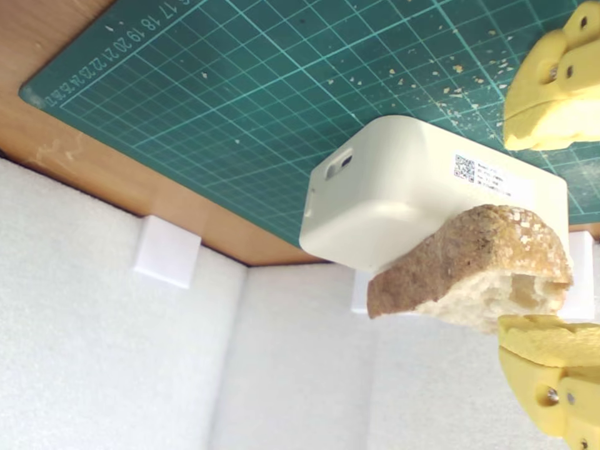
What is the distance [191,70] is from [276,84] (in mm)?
50

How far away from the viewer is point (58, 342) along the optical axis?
0.445 metres

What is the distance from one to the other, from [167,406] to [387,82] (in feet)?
1.499

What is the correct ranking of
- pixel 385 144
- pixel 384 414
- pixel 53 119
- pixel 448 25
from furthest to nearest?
pixel 384 414, pixel 53 119, pixel 385 144, pixel 448 25

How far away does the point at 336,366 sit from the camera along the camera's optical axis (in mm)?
511

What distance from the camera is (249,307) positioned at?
0.637 meters

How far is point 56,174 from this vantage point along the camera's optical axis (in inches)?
18.25

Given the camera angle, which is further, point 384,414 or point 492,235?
point 384,414

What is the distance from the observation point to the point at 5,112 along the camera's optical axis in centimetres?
35.7

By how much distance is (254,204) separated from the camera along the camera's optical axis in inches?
17.24

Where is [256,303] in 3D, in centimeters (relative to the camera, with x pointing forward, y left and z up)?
(63.0, 5.9, -10.8)

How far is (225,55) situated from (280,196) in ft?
0.580

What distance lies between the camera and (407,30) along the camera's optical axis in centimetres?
21.7

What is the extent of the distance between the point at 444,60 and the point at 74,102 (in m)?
0.245

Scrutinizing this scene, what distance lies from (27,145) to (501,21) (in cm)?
39.3

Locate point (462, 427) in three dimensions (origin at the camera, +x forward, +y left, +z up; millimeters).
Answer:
(405, -136, -171)

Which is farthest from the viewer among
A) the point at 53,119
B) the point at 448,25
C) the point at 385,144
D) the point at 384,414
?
the point at 384,414

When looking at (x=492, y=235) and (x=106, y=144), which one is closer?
(x=492, y=235)

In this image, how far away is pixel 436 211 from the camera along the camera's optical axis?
0.266 metres

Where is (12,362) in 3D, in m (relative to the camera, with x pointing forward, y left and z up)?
(0.410, 0.267, -0.128)

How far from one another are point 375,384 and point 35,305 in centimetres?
34.4

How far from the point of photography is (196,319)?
1.927ft

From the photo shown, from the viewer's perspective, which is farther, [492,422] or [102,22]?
[492,422]
